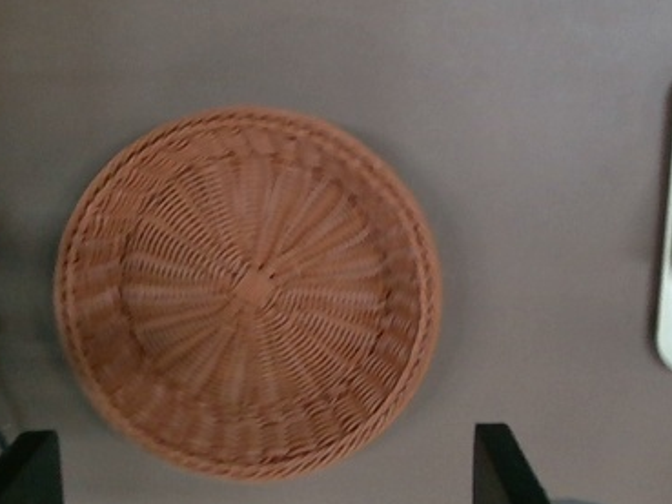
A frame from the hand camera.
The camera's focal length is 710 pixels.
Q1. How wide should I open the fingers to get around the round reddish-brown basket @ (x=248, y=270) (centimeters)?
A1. ~28.9 centimeters

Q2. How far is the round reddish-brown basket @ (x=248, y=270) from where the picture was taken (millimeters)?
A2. ~576 millimeters

